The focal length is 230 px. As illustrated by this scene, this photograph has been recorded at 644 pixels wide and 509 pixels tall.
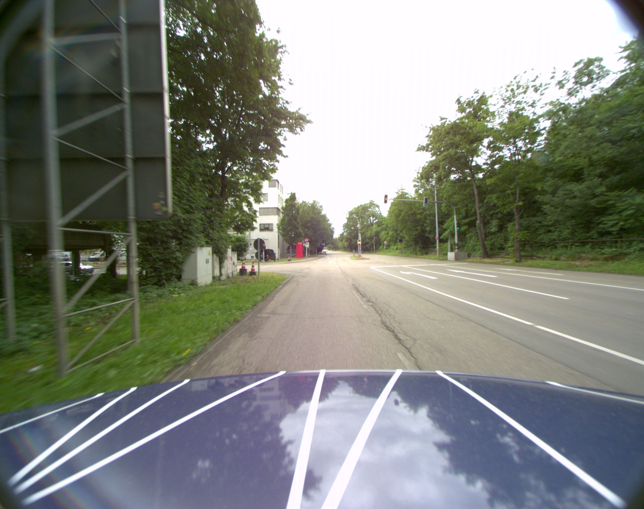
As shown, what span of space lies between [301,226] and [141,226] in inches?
1753

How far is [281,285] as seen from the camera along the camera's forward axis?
1099 cm

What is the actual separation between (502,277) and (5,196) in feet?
53.5

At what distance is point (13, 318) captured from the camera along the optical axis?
606 cm

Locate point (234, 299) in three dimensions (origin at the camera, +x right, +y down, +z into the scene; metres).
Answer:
(-2.74, 1.31, 7.00)

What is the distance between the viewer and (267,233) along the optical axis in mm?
55531

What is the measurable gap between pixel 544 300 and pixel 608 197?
469 inches

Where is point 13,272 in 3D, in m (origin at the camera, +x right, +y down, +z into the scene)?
(-9.36, 0.47, 6.84)

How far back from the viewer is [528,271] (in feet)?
46.3

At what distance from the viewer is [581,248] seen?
14145mm

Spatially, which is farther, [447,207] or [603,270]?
[447,207]

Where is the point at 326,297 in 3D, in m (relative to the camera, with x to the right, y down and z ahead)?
(0.11, 1.52, 8.59)

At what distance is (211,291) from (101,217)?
612 cm

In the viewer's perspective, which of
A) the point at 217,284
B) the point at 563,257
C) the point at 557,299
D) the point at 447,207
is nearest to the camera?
the point at 557,299

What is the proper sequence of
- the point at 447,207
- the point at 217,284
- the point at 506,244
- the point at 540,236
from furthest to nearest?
the point at 447,207 > the point at 506,244 > the point at 540,236 > the point at 217,284

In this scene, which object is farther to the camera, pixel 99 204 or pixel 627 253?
pixel 627 253

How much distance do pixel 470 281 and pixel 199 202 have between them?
498 inches

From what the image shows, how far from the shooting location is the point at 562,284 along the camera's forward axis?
9.18 metres

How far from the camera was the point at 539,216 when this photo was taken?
18.2 m

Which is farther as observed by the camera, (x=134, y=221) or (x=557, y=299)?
(x=557, y=299)

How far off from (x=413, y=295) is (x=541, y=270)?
1169 centimetres

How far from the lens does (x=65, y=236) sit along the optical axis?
11.4 metres

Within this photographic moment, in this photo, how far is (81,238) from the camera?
12053 millimetres
